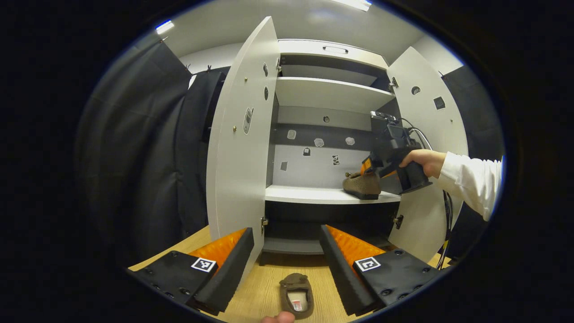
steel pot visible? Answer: nope
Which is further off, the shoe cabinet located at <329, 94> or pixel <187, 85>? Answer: pixel <187, 85>
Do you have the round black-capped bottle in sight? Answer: nope
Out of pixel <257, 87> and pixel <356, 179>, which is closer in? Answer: pixel <257, 87>
